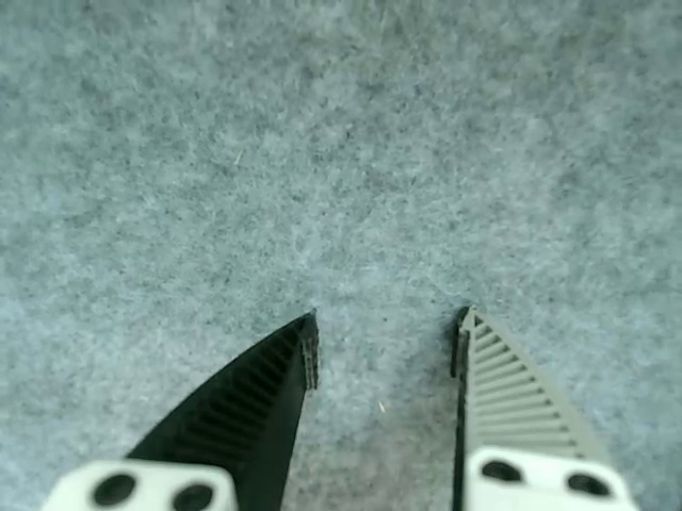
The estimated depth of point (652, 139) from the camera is 134 mm.
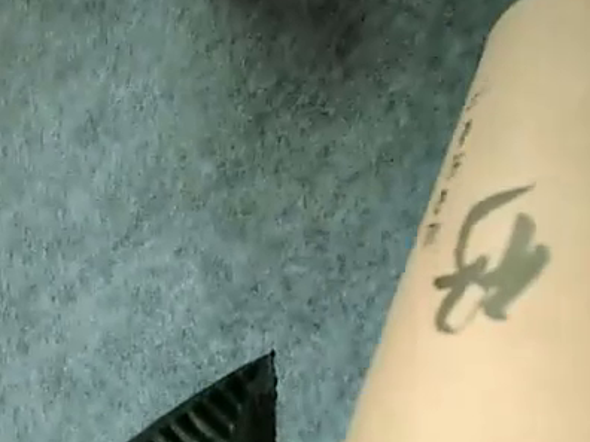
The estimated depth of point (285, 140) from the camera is 199 mm.
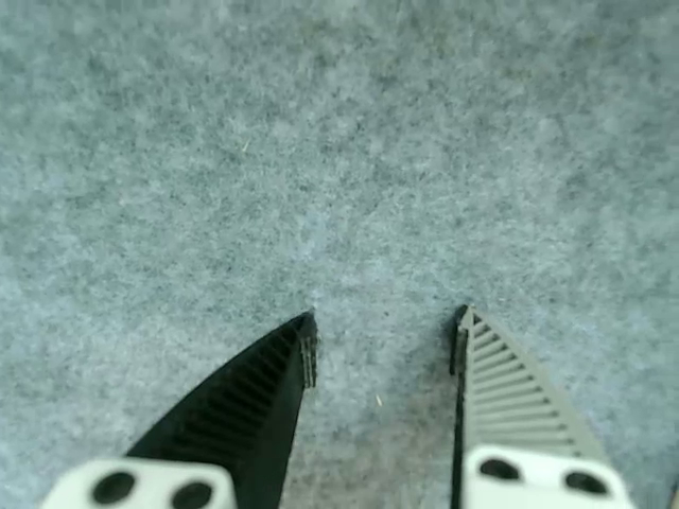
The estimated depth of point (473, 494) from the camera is 67 mm.
